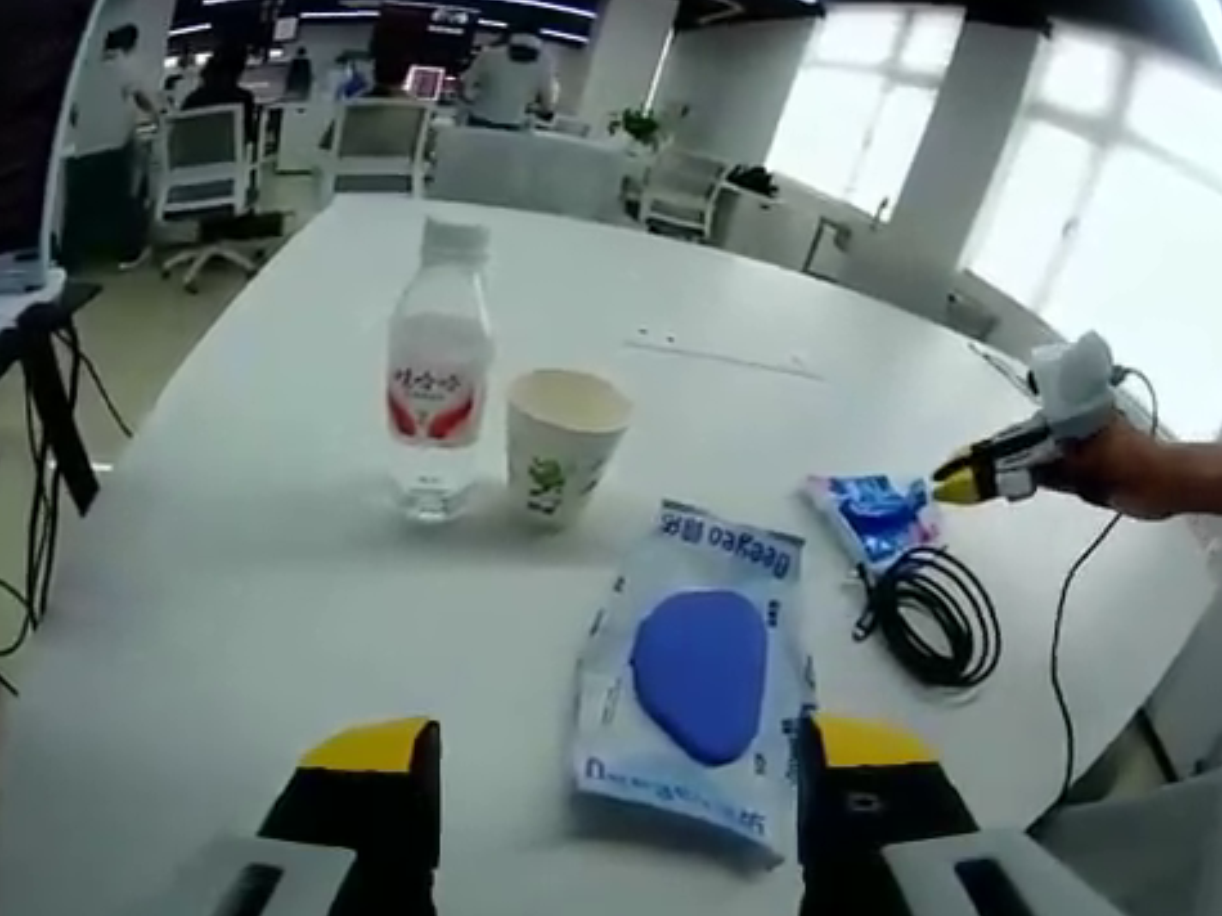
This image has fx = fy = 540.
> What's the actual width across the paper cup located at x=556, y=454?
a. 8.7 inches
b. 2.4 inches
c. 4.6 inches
b
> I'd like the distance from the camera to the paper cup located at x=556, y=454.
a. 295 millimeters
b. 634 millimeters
a
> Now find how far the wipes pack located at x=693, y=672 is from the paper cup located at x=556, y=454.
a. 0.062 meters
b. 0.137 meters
b
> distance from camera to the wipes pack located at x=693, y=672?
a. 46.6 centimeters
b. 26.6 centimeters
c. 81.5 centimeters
b
